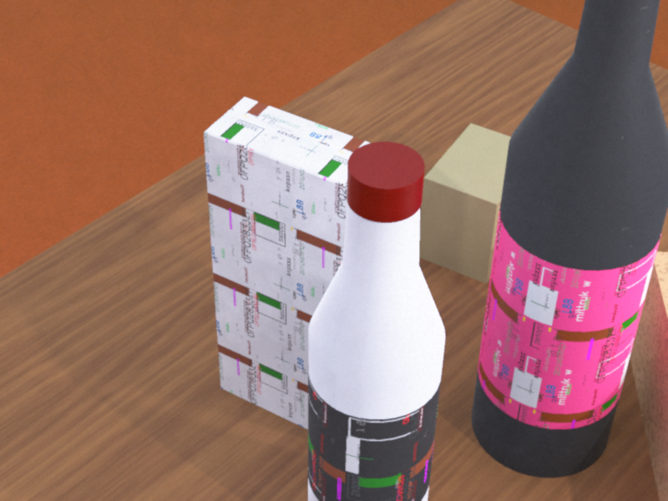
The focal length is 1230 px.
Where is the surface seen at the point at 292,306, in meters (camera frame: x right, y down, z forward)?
(-0.021, 0.028, 0.620)

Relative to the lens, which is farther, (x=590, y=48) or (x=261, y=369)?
(x=261, y=369)

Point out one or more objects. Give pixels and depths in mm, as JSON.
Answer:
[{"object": "bottle", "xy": [376, 343], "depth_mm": 511}]

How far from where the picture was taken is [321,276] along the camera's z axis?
59.4 centimetres

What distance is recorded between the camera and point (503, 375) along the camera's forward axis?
2.043ft

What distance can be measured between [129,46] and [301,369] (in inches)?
80.70

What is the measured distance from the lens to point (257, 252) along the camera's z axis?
610 millimetres

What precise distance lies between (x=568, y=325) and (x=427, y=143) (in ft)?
1.045

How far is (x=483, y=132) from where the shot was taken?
2.545 ft

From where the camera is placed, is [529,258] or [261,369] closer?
[529,258]

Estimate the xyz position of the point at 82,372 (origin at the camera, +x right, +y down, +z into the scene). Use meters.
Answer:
(-0.144, 0.070, 0.706)

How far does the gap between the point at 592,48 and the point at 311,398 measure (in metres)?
0.196

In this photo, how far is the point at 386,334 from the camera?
1.673 feet

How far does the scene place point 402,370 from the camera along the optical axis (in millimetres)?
518

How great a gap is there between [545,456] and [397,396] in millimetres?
151

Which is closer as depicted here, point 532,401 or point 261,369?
point 532,401

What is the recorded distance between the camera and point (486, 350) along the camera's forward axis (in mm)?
632

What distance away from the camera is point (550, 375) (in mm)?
603
